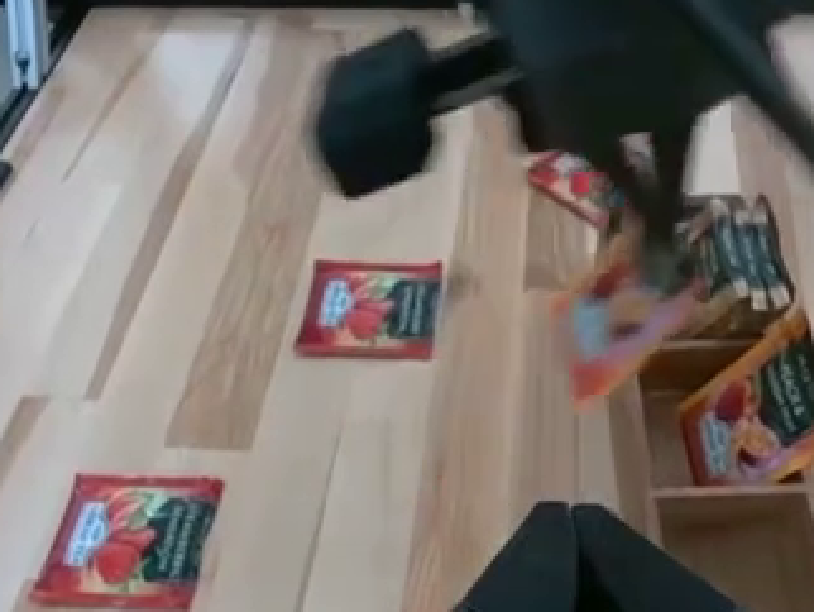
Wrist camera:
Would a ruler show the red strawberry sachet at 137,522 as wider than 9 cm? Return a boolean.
false
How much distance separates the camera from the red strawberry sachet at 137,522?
Close to 38.8 cm.
